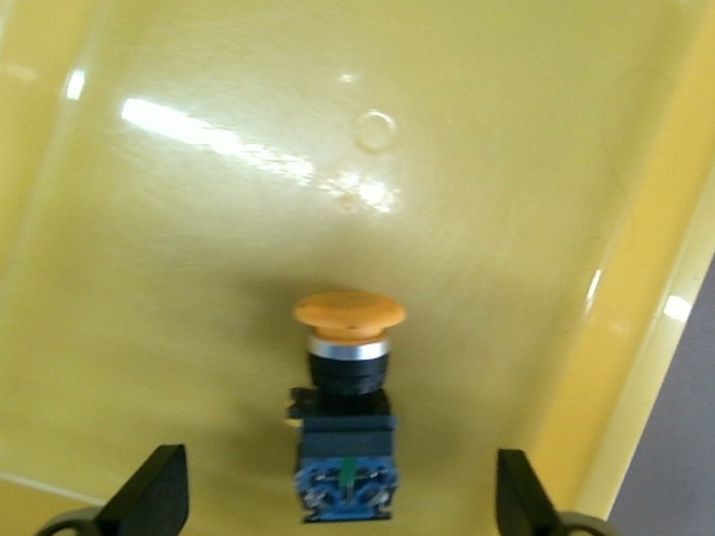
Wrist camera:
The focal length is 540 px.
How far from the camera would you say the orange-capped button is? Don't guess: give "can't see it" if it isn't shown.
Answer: 191 millimetres.
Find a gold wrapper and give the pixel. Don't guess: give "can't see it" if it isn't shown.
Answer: can't see it
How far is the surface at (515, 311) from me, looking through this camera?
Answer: 217 millimetres.
